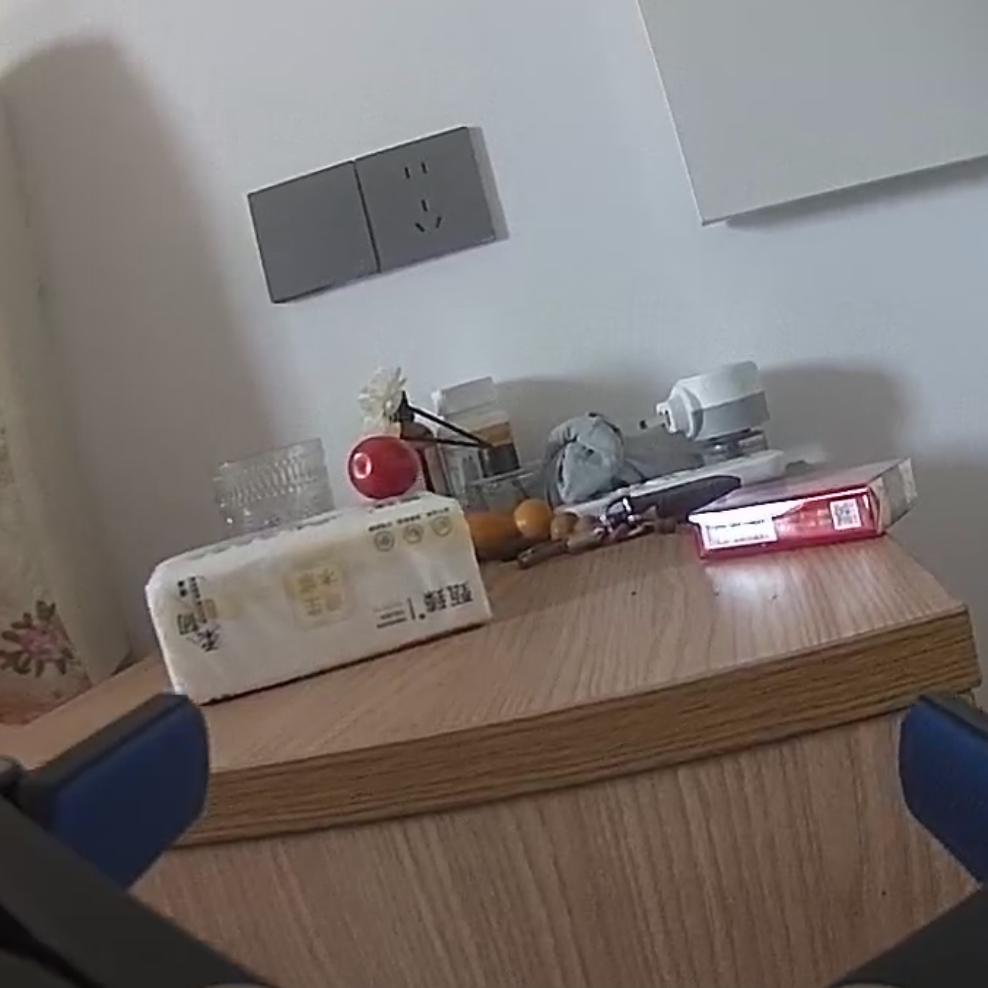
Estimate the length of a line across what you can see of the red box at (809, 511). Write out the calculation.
True size ≈ 9.3 cm
Edges: (694, 532), (914, 493)
Apparent size = √((914 - 694)² + (532 - 493)²) = 223 px
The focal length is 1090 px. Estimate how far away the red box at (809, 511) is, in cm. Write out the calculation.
Depth = focal length × true size / apparent size = 1090 × 9.3 / 223 = 45.5 cm
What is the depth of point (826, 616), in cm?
31.9
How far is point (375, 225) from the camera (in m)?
0.749
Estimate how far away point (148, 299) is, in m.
0.772
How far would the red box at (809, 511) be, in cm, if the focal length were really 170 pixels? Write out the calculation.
Depth = focal length × true size / apparent size = 170 × 9.3 / 223 = 7.1 cm
